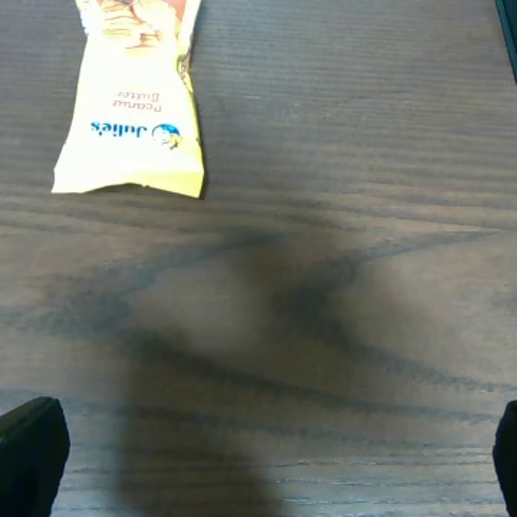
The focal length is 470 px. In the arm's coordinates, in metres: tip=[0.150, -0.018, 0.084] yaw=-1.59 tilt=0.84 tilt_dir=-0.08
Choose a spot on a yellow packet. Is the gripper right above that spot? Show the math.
Yellow packet: pixel (132, 144)
Spot straight below the gripper: (256, 434)
Gap right in the image ≈ -0.059 m
Gap up in the image ≈ 0.119 m
Image right, in the arm's axes = (cos(yaw), sin(yaw)) = (cos(-1.59), sin(-1.59)) = (-0.019, -1.000)
Image up, in the arm's axes = (-sin(yaw), cos(yaw)) = (1.000, -0.019)
Move = gap right * image right + gap up * image up = -0.059 * (-0.019, -1.000) + 0.119 * (1.000, -0.019) = (0.120, 0.057) m
New position = tip + move = (0.150, -0.018) + (0.120, 0.057) = (0.270, 0.039) m
Distance to move = sqrt(0.120^2 + 0.057^2) = 0.133 m
Lined up (within 0.02 m)? 0.133 >= 0.02, so no
